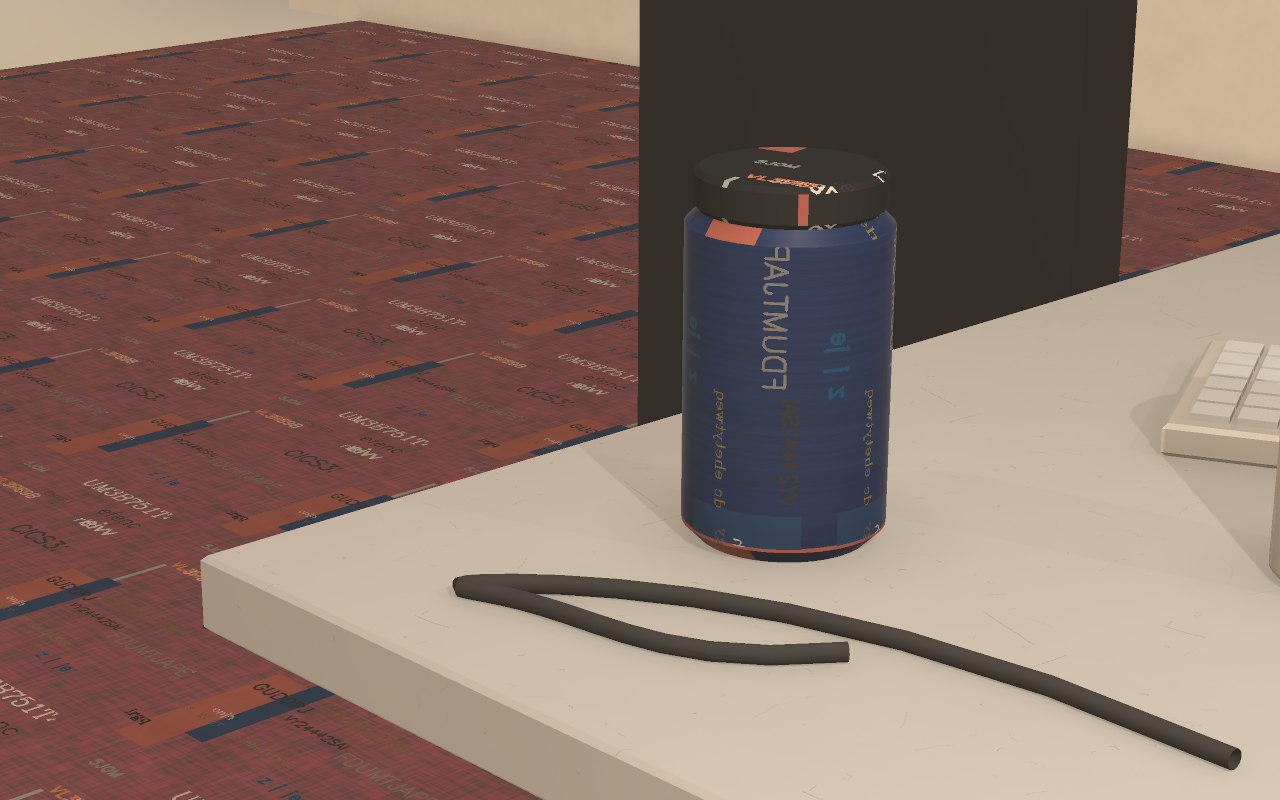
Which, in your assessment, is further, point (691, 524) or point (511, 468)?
point (511, 468)

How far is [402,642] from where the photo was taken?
0.828 meters

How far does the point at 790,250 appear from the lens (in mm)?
856

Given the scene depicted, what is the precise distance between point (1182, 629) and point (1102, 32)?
1412 mm

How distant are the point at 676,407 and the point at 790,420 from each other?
5.815 ft

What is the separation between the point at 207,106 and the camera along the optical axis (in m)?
5.220

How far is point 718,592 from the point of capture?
0.852 m

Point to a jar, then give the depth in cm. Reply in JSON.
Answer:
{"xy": [787, 352], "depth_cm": 86.7}

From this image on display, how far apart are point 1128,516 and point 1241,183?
3781 mm

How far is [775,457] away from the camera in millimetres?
879

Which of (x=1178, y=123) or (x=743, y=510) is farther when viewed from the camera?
(x=1178, y=123)

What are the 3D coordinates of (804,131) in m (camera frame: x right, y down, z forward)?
(0.161, -0.262, 2.427)

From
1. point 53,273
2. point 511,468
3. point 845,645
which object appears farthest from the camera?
point 53,273

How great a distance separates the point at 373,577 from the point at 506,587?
5.5 centimetres

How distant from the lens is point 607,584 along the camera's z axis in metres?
0.862

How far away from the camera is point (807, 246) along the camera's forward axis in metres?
0.856

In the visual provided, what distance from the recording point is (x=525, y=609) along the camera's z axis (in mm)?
849

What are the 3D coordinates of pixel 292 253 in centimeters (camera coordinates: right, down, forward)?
(-56.9, -24.0, 406.3)
